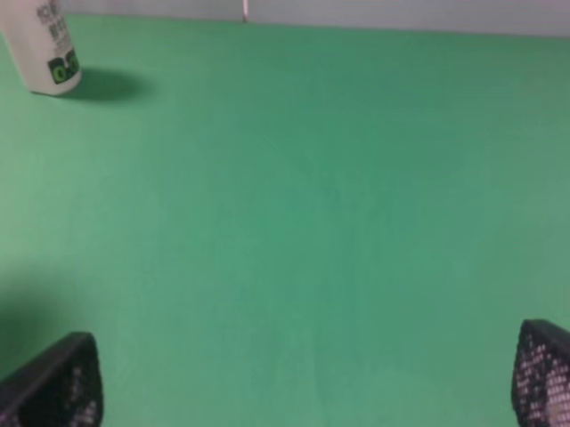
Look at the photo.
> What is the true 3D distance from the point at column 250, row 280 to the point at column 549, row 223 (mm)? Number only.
257
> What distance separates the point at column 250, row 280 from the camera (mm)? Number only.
416
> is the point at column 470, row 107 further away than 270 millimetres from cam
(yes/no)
Yes
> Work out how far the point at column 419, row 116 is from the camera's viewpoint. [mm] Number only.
548
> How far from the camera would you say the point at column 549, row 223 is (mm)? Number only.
463
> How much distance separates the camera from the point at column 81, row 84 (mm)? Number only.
563
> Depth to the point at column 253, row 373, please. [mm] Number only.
369
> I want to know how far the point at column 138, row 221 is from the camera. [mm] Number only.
450
